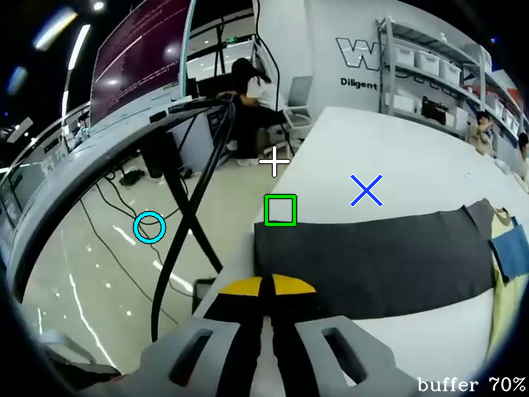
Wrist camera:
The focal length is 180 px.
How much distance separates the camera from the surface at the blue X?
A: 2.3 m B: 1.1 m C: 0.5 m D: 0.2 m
D
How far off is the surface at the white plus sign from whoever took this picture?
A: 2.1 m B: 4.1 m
A
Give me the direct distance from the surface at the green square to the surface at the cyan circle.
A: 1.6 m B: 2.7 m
A
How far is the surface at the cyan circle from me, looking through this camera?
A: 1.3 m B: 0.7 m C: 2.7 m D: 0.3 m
A
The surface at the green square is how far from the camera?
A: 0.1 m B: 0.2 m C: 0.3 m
B
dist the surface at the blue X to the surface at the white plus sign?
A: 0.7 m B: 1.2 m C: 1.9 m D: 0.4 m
C
